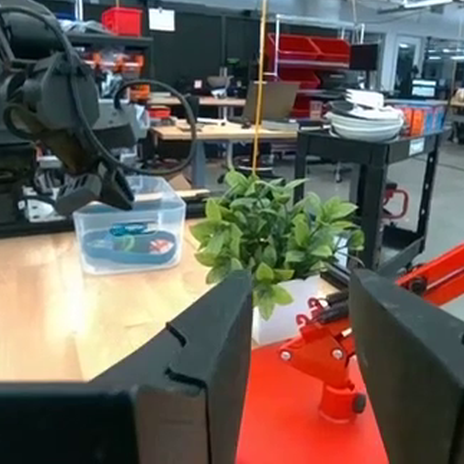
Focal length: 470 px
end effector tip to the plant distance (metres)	0.297
